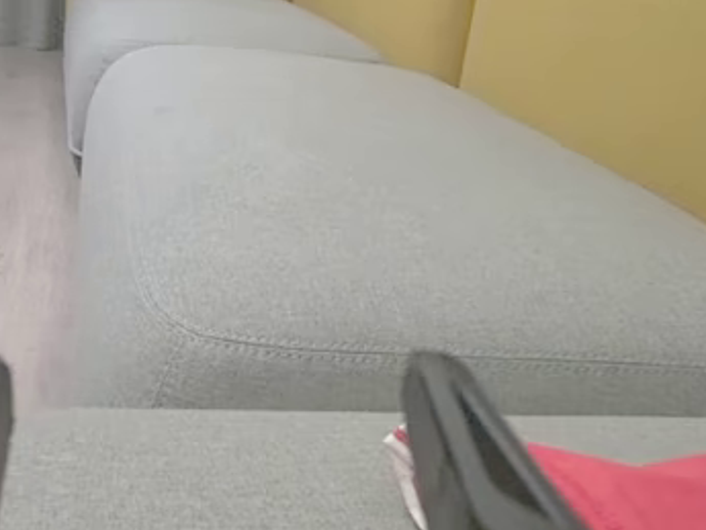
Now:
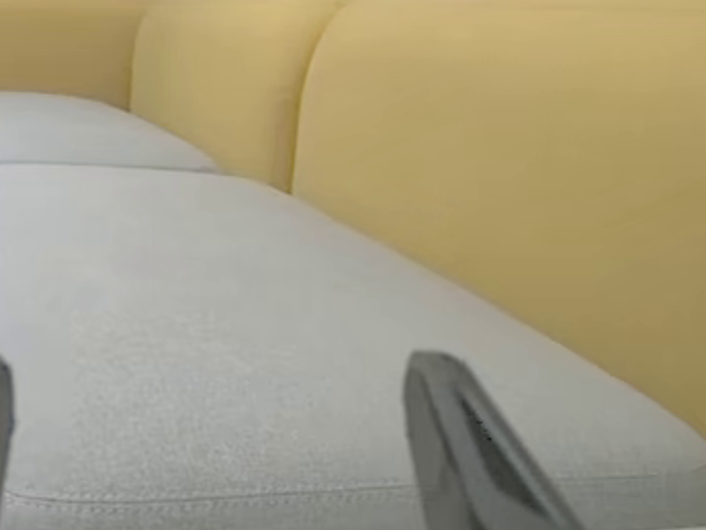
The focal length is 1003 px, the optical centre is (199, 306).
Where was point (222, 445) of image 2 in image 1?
[393, 305]
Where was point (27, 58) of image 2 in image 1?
out of view
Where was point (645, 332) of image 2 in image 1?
out of view
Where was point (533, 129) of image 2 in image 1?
out of view
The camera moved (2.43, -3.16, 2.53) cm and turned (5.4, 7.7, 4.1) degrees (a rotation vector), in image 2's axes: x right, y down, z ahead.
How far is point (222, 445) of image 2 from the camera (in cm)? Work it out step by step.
In image 1: (393, 305)
Lens distortion: small
Corrected for the turn = (393, 305) rotated by (-5.4, -7.7, -4.1) degrees = (259, 390)
Shift in y = 390 - 445 = -55 px
Pixels from centre = 390 - 306 = 84 px
Depth = (focal length · move down - pixels from centre · move ahead) / shift = (1003 · (-3.16) - 84 · 2.53) / (-55) = (-3169.48 - 212.52) / (-55) = -3382 / (-55) = 61.5 cm
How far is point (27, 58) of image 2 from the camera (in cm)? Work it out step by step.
In image 1: out of view, so can't triangulate
Depth by eye ≈ 272.1 cm
